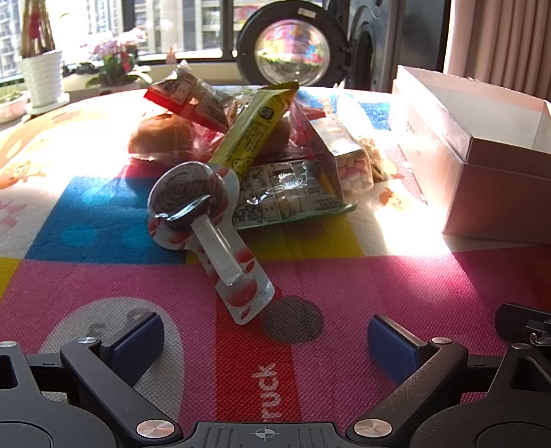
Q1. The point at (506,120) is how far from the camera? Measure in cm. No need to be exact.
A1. Roughly 35 centimeters.

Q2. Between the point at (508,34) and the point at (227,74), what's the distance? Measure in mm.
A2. Roughly 1936 millimeters.

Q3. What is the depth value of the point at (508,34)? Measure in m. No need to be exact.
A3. Roughly 0.53 meters.

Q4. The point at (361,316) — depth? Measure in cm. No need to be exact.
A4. Roughly 17 centimeters.

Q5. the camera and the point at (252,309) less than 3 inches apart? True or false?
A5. False.

